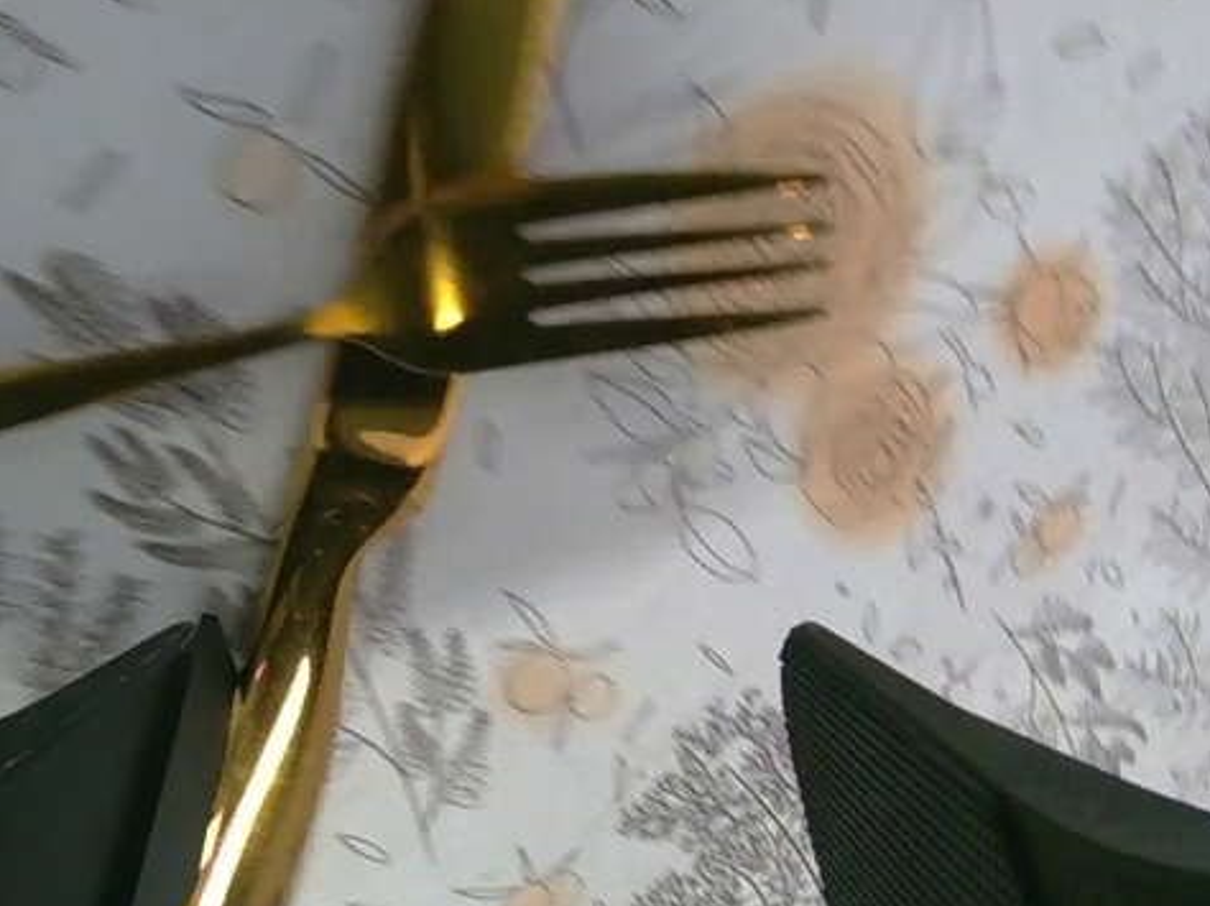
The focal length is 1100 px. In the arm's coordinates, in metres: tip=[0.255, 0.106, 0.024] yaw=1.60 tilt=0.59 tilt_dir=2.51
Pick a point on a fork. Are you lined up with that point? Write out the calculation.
Fork: at (458, 282)
Going straight down, the gripper lands at: (458, 583)
Error right in the picture ≈ -0.001 m
Error up in the picture ≈ 0.045 m
Picture right, in the arm's axes = (cos(yaw), sin(yaw)) = (cos(1.60), sin(1.60)) = (-0.029, 1.000)
Picture up, in the arm's axes = (-sin(yaw), cos(yaw)) = (-1.000, -0.029)
Move = error right · picture right + error up · picture up = -0.001 · (-0.029, 1.000) + 0.045 · (-1.000, -0.029) = (-0.045, -0.002) m
Target = tip + move = (0.255, 0.106) + (-0.045, -0.002) = (0.210, 0.104) m
Distance to move = √((-0.045)² + (-0.002)²) = 0.045 m
Lined up (within 0.02 m)? 0.045 ≥ 0.02, so no
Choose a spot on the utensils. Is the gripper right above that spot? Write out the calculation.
Utensils: at (325, 562)
Going straight down, the gripper lands at: (458, 583)
Error right in the picture ≈ -0.020 m
Error up in the picture ≈ 0.008 m
Picture right, in the arm's axes = (cos(yaw), sin(yaw)) = (cos(1.60), sin(1.60)) = (-0.029, 1.000)
Picture up, in the arm's axes = (-sin(yaw), cos(yaw)) = (-1.000, -0.029)
Move = error right · picture right + error up · picture up = -0.020 · (-0.029, 1.000) + 0.008 · (-1.000, -0.029) = (-0.007, -0.020) m
Target = tip + move = (0.255, 0.106) + (-0.007, -0.020) = (0.248, 0.086) m
Distance to move = √((-0.007)² + (-0.020)²) = 0.021 m
Lined up (within 0.02 m)? 0.021 ≥ 0.02, so no
